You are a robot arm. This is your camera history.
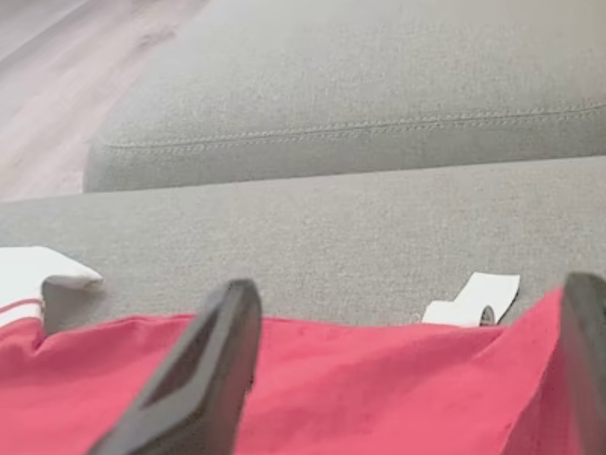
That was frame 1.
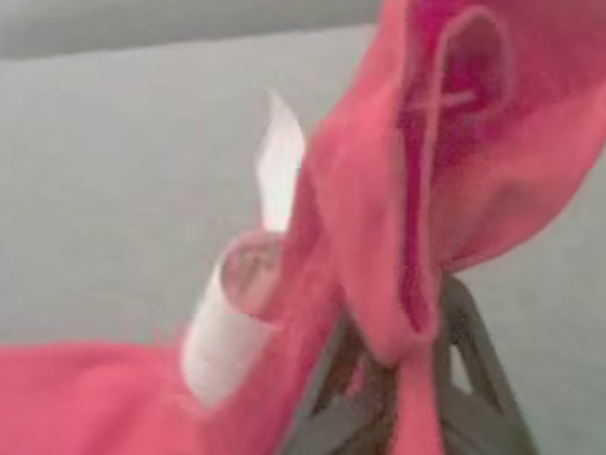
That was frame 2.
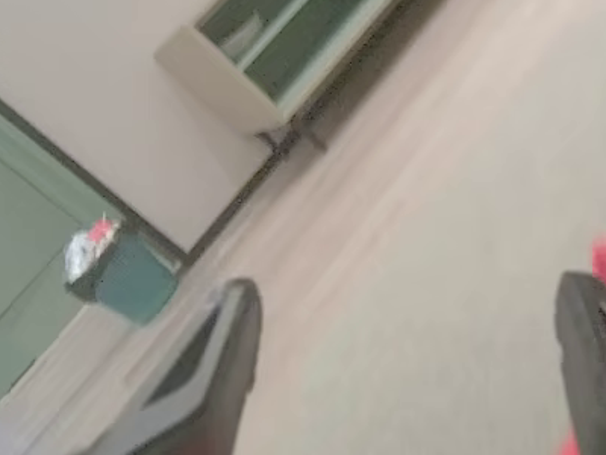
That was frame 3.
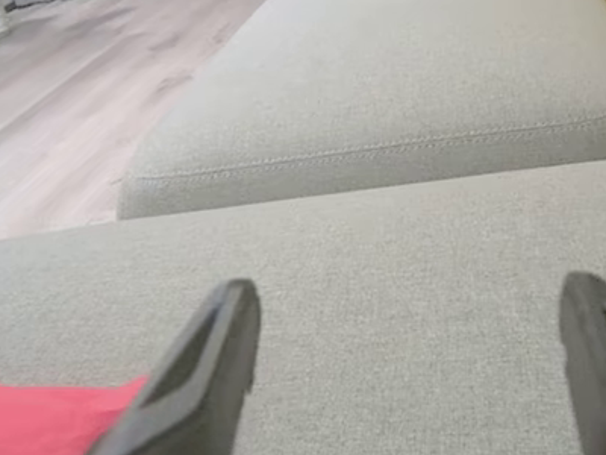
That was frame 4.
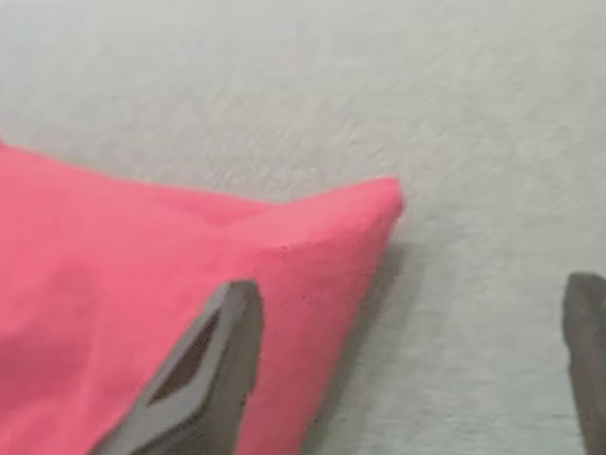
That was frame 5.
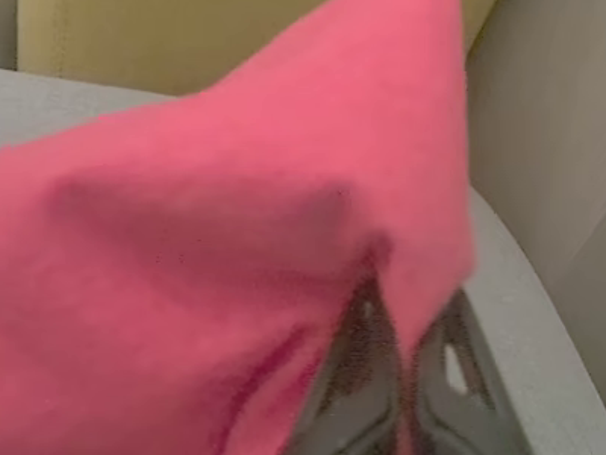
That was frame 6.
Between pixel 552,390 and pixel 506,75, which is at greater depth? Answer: Pixel 506,75
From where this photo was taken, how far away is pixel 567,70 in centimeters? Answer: Approximately 47.3 centimeters
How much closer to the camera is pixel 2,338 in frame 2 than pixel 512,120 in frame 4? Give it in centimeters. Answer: 38.9 centimeters
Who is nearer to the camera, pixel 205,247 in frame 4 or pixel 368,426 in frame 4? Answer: Pixel 368,426 in frame 4
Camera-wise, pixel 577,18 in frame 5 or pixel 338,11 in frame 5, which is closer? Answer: Pixel 577,18 in frame 5
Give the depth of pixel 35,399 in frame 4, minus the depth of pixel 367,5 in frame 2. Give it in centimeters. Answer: -21.5 centimeters
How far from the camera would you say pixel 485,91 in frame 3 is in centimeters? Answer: Approximately 168.5 centimeters
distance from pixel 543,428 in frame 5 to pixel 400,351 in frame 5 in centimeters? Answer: Approximately 4.7 centimeters
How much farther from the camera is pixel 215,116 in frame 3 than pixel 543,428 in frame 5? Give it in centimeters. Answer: 229.6 centimeters
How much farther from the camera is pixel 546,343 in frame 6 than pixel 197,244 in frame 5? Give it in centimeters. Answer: 19.0 centimeters
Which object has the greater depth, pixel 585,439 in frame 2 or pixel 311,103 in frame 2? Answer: Pixel 311,103 in frame 2
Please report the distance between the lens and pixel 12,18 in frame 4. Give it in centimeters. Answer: Approximately 399.6 centimeters
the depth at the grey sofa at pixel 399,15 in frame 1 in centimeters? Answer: Approximately 77.7 centimeters
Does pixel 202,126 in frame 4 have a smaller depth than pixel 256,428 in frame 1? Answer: No
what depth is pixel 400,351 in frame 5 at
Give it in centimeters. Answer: Approximately 21.0 centimeters
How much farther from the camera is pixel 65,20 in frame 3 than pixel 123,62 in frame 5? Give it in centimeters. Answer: 190.5 centimeters
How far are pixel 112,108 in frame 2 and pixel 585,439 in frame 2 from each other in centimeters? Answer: Approximately 27.6 centimeters
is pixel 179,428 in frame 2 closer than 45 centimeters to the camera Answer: Yes
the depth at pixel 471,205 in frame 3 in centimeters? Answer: Approximately 43.8 centimeters
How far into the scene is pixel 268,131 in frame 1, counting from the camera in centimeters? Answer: Approximately 67.9 centimeters
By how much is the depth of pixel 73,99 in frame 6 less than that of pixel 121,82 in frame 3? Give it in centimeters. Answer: 197.0 centimeters
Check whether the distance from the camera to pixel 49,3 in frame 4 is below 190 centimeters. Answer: No
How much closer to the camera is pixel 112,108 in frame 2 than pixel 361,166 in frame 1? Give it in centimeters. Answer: 27.5 centimeters
